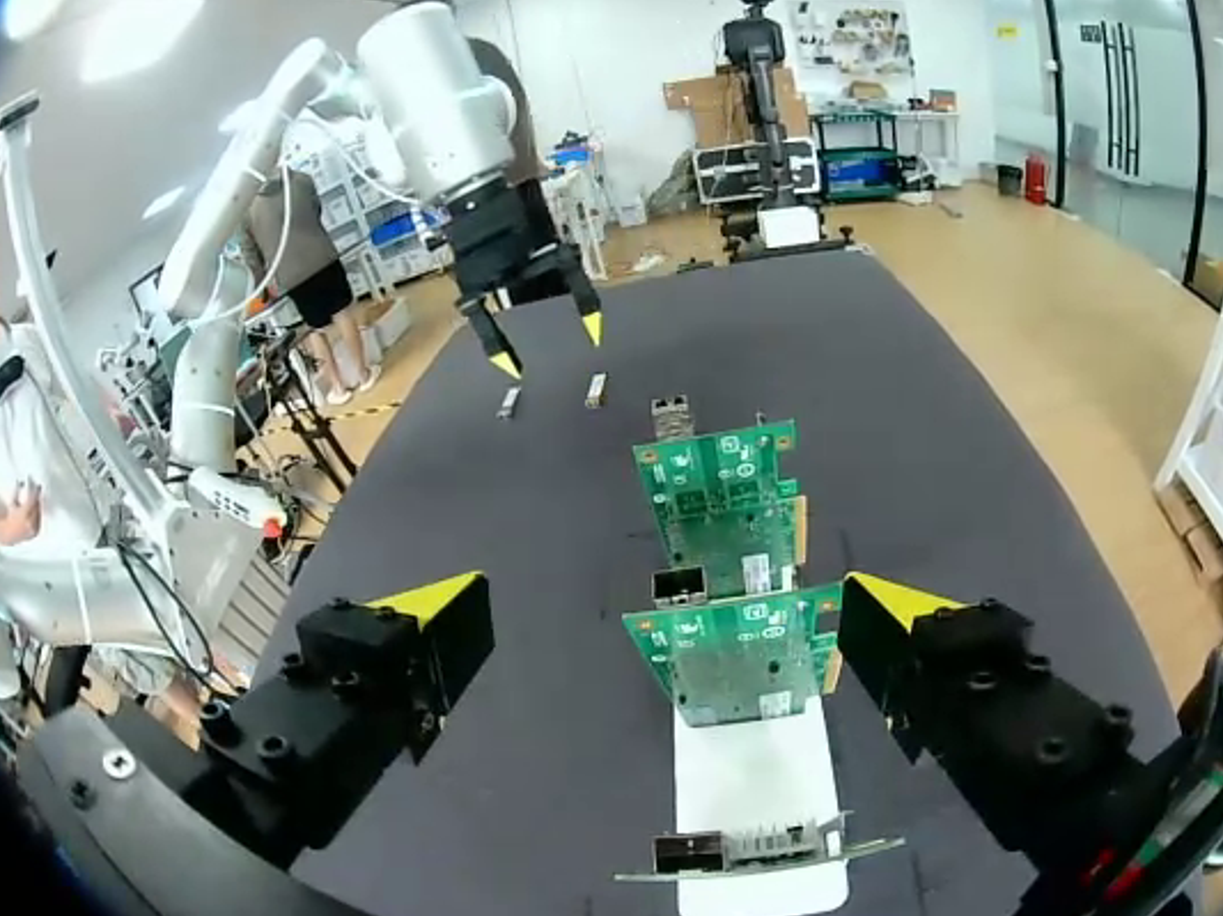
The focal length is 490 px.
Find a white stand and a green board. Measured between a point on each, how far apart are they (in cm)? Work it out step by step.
White stand: at (751, 772), depth ≈ 19.3 cm
Green board: at (721, 501), depth ≈ 21.1 cm
Difference in the image plane ≈ 14.4 cm
Depth difference = 21.1 - 19.3 = 1.8 cm
Straight-line distance = sqrt(difference in the image plane^2 + depth difference^2) = sqrt(14.4^2 + 1.8^2) = 14.5 cm
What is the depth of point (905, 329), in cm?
49.4
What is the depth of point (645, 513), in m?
0.360
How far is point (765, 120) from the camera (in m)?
1.903
